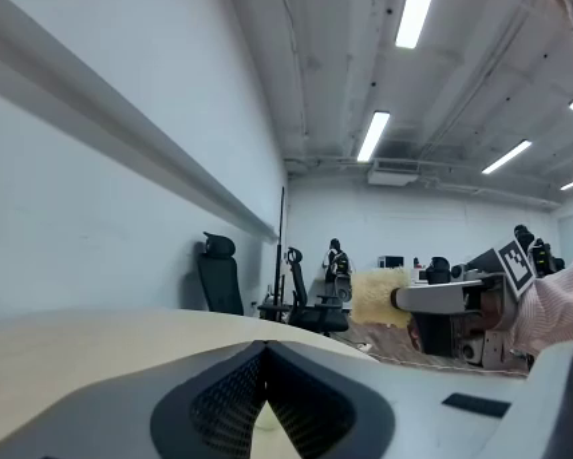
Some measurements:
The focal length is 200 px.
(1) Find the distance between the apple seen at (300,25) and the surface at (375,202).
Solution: I can't tell, because I don't see any apple.
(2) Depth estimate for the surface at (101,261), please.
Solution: Approximately 59 cm
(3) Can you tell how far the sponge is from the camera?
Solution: Approximately 22 cm
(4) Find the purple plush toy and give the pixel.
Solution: I don't see any purple plush toy in this image.
